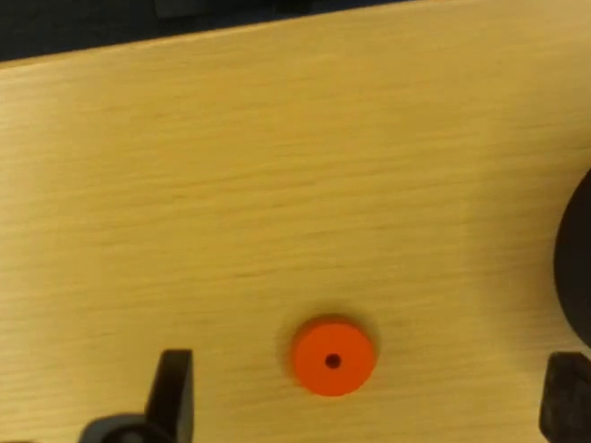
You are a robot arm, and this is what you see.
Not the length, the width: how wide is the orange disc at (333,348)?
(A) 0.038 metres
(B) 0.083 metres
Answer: A
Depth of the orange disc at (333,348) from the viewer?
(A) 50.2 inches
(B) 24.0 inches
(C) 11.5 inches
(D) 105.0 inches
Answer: C
